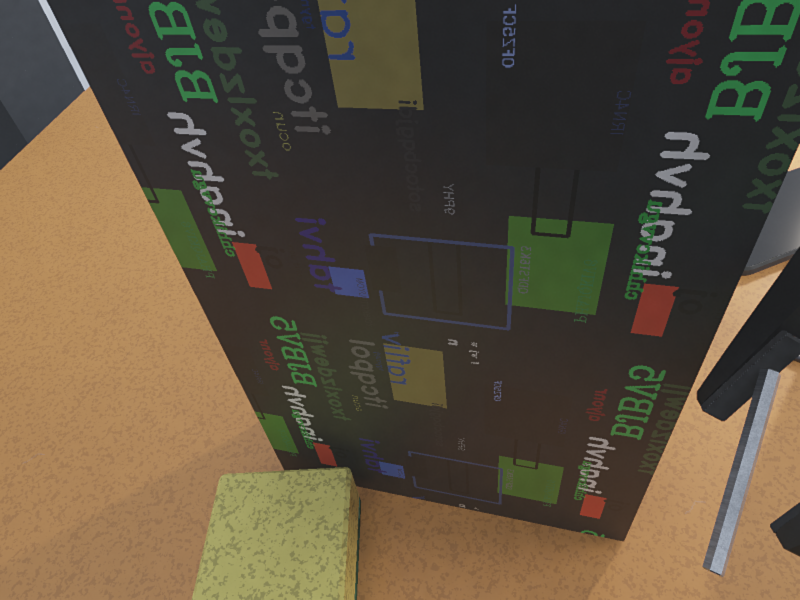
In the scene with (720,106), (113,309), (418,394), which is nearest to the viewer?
(720,106)

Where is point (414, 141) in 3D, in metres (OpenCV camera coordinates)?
(0.004, -0.040, 0.147)

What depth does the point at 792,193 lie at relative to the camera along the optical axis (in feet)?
1.406

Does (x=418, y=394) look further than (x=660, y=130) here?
Yes

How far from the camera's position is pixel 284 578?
0.246 meters

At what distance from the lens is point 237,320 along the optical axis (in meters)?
0.226

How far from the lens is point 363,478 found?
0.300 m

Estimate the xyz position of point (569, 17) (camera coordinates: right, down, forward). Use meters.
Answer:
(0.034, -0.057, 0.117)

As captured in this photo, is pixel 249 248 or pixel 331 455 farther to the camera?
pixel 331 455

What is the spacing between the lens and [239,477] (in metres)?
0.282

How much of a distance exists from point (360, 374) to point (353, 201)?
0.284 ft

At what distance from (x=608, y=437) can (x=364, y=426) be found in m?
0.104

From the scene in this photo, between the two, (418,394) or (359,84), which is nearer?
(359,84)

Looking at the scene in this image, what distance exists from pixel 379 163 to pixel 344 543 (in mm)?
177

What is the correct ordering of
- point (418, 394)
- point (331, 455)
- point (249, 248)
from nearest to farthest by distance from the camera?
point (249, 248), point (418, 394), point (331, 455)

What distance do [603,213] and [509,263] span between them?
0.031 meters

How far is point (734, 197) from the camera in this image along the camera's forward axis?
5.34 inches

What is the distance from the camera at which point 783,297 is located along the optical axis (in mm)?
139

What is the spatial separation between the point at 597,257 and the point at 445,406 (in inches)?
3.85

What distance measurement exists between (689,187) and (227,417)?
0.958 ft

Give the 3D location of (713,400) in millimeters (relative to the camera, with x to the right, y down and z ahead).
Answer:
(79, 25, 146)

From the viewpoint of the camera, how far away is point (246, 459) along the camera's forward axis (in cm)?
32.9

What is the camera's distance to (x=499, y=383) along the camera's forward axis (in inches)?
8.32
